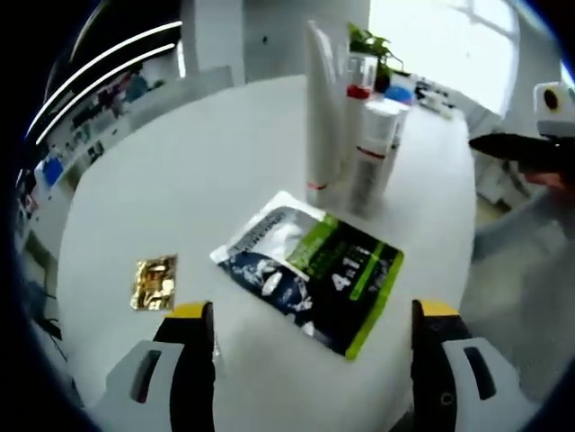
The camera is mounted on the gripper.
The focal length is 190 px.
What distance is there between the round white table @ <180, 180> and the dark sachet @ <309, 268>? Tell me briefly.
approx 10 in
Which lies at a shorter distance from the camera: the white bottle @ <370, 154> or the round white table @ <180, 180>? Tell me briefly.
The white bottle is in front.
Estimate the true distance between the small gold packet @ <154, 282> and the tall white tube @ <322, 116>. Tell me briefly.
roughly 9 in
